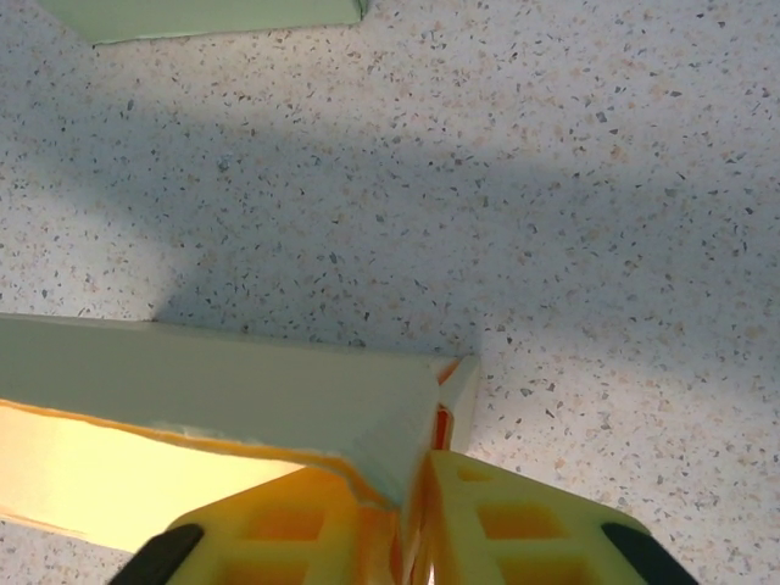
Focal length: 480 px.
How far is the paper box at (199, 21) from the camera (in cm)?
23.3
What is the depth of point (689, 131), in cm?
18.2
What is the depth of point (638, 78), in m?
0.19
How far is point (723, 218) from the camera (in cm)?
17.8
